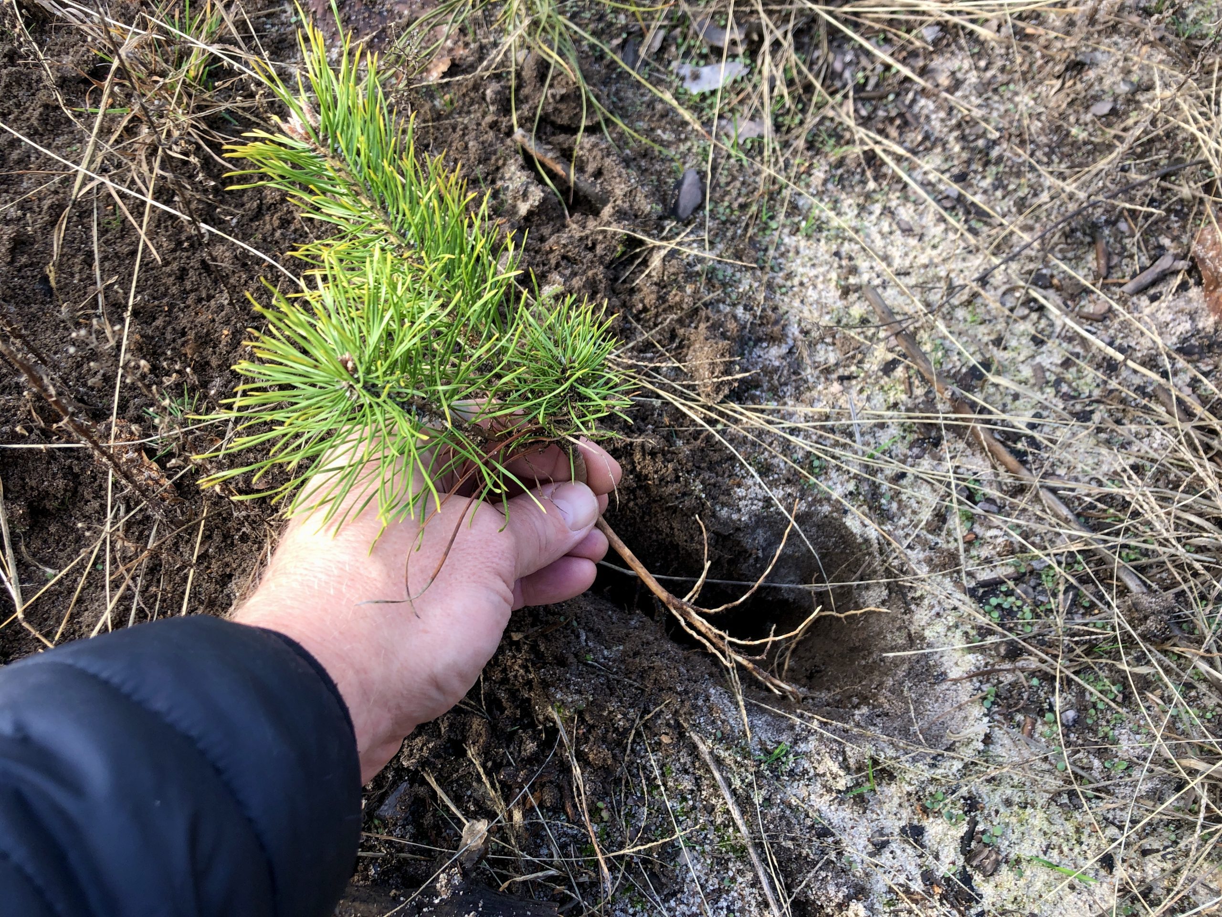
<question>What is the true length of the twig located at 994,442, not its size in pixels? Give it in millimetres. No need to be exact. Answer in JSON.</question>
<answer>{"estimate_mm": 170}</answer>
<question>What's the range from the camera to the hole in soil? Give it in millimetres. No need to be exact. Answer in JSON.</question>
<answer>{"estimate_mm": 357}</answer>
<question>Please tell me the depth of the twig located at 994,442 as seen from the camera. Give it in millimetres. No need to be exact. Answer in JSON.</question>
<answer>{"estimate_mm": 337}</answer>
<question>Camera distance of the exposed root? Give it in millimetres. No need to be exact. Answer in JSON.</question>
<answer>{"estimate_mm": 282}</answer>
